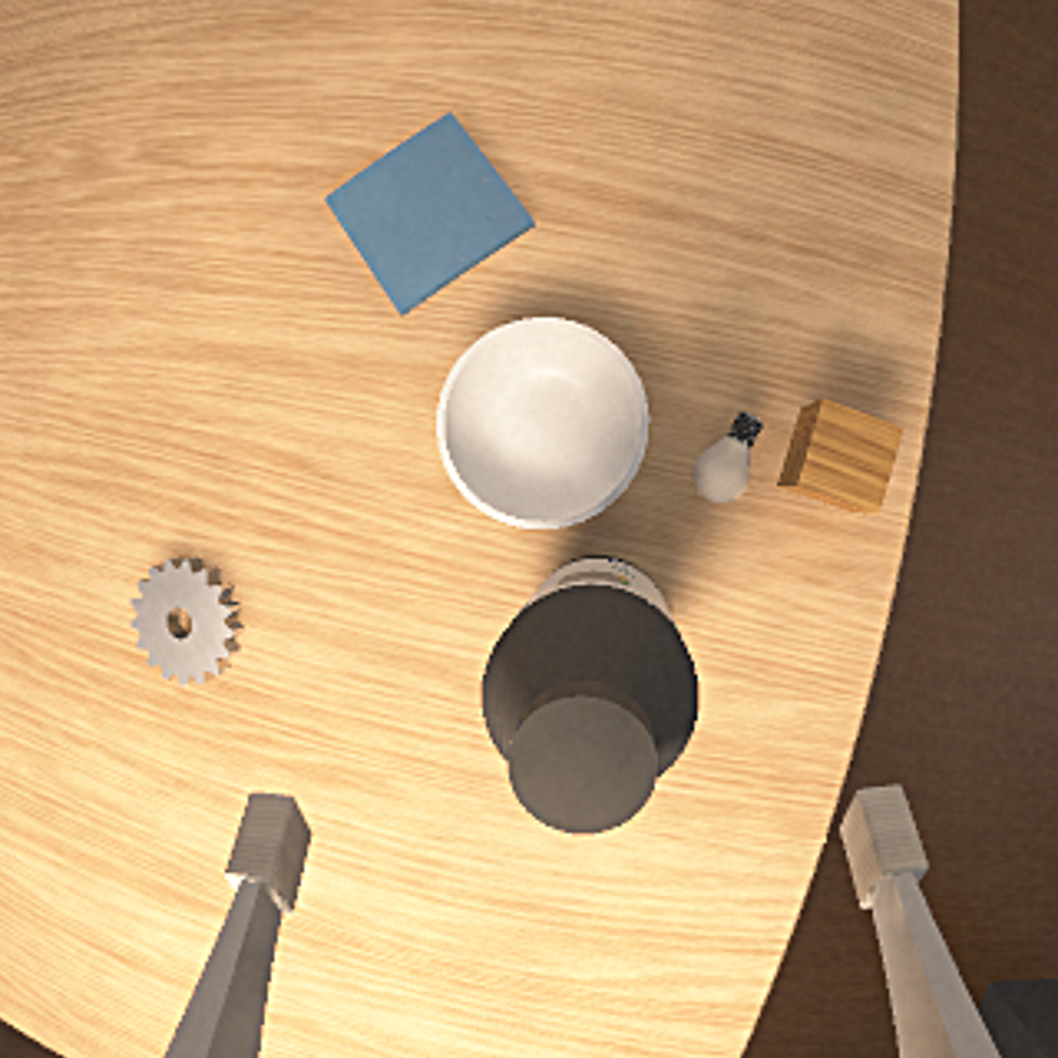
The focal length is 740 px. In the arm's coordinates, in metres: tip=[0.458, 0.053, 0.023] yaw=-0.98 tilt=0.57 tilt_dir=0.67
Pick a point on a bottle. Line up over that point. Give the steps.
Bottle: at (586, 725)
Spot straight below the gripper: (580, 790)
Error right in the picture ~ 0.001 m
Error up in the picture ~ 0.015 m
Picture right, in the arm's axes = (cos(yaw), sin(yaw)) = (cos(-0.98), sin(-0.98)) = (0.557, -0.830)
Picture up, in the arm's axes = (-sin(yaw), cos(yaw)) = (0.830, 0.557)
Move = error right * picture right + error up * picture up = 0.001 * (0.557, -0.830) + 0.015 * (0.830, 0.557) = (0.013, 0.008) m
Goal = tip + move = (0.458, 0.053) + (0.013, 0.008) = (0.471, 0.061) m
Distance to move = sqrt(0.013**2 + 0.008**2) = 0.015 m
Lined up before moving (within 0.02 m)? 0.015 < 0.02, so yes
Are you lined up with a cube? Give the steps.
Cube: at (841, 457)
Spot straight below the gripper: (580, 790)
Error right in the picture ~ 0.093 m
Error up in the picture ~ 0.072 m
Picture right, in the arm's axes = (cos(yaw), sin(yaw)) = (cos(-0.98), sin(-0.98)) = (0.557, -0.830)
Picture up, in the arm's axes = (-sin(yaw), cos(yaw)) = (0.830, 0.557)
Move = error right * picture right + error up * picture up = 0.093 * (0.557, -0.830) + 0.072 * (0.830, 0.557) = (0.112, -0.037) m
Goal = tip + move = (0.458, 0.053) + (0.112, -0.037) = (0.570, 0.016) m
Distance to move = sqrt(0.112**2 + (-0.037)**2) = 0.118 m
Lined up (within 0.02 m)? 0.118 >= 0.02, so no
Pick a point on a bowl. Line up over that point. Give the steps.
Bowl: at (543, 424)
Spot straight below the gripper: (580, 790)
Error right in the picture ~ -0.020 m
Error up in the picture ~ 0.087 m
Picture right, in the arm's axes = (cos(yaw), sin(yaw)) = (cos(-0.98), sin(-0.98)) = (0.557, -0.830)
Picture up, in the arm's axes = (-sin(yaw), cos(yaw)) = (0.830, 0.557)
Move = error right * picture right + error up * picture up = -0.020 * (0.557, -0.830) + 0.087 * (0.830, 0.557) = (0.061, 0.065) m
Goal = tip + move = (0.458, 0.053) + (0.061, 0.065) = (0.519, 0.118) m
Distance to move = sqrt(0.061**2 + 0.065**2) = 0.089 m
Lined up before moving (within 0.02 m)? 0.089 >= 0.02, so no
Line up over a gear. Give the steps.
Gear: at (206, 619)
Spot straight below the gripper: (580, 790)
Error right in the picture ~ -0.172 m
Error up in the picture ~ 0.007 m
Picture right, in the arm's axes = (cos(yaw), sin(yaw)) = (cos(-0.98), sin(-0.98)) = (0.557, -0.830)
Picture up, in the arm's axes = (-sin(yaw), cos(yaw)) = (0.830, 0.557)
Move = error right * picture right + error up * picture up = -0.172 * (0.557, -0.830) + 0.007 * (0.830, 0.557) = (-0.090, 0.147) m
Goal = tip + move = (0.458, 0.053) + (-0.090, 0.147) = (0.368, 0.200) m
Distance to move = sqrt((-0.090)**2 + 0.147**2) = 0.172 m
Lined up before moving (within 0.02 m)? 0.172 >= 0.02, so no
